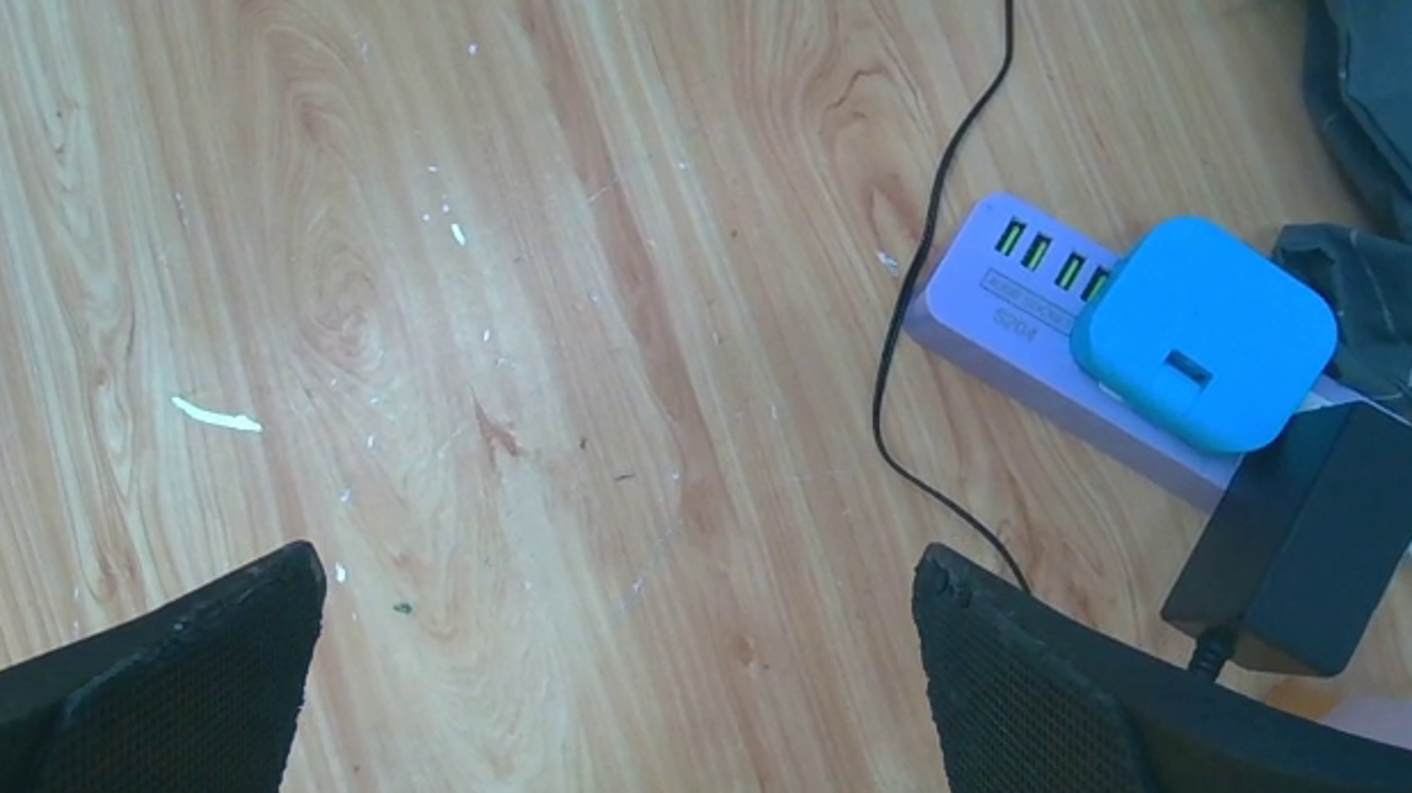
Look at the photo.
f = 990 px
**Which way must the black adapter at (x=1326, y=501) move to be centred horizontally in the photo, right or left?**
left

**Considering only horizontal position, should the blue plug be moved right or left to be centred in the frame?**
left

**Assuming the blue plug stays put, should the black adapter be carried down or up in the picture to reach it?**
up

**Looking at this image, is the blue plug narrow enough for a gripper whose fingers open to 120 millimeters? Reply YES or NO.**
YES

